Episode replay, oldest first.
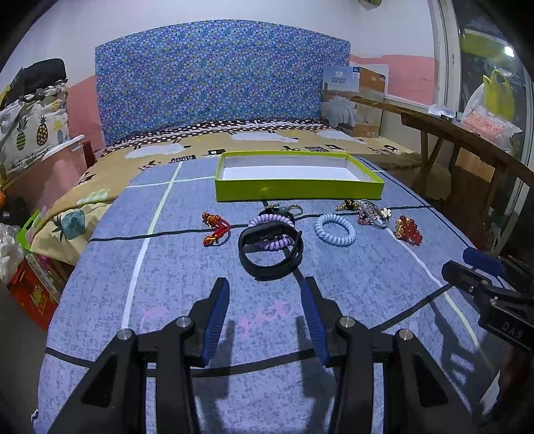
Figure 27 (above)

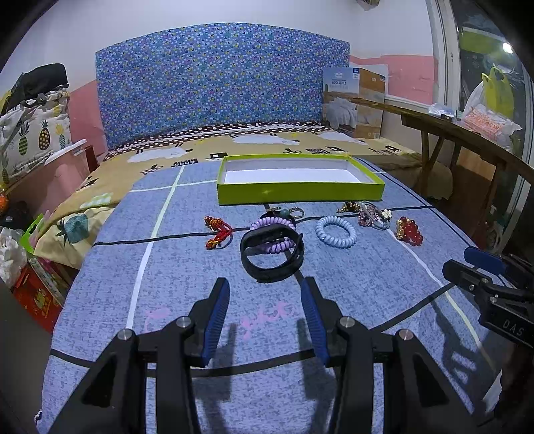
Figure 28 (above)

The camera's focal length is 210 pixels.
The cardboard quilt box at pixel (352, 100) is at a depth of 59.3 centimetres.
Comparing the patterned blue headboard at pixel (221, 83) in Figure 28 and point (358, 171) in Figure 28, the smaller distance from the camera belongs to point (358, 171) in Figure 28.
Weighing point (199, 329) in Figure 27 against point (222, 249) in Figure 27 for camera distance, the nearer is point (199, 329) in Figure 27.
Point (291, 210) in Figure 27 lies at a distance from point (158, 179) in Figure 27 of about 27.5 centimetres.
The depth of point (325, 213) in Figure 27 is 26.9 centimetres.
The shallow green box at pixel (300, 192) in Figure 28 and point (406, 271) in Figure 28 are 18.1 centimetres apart.
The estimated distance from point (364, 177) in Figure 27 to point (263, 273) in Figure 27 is 30.5 centimetres.
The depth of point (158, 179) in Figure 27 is 36.5 centimetres.
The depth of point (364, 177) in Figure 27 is 36.1 centimetres.
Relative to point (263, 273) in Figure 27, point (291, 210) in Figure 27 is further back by 9.7 centimetres.
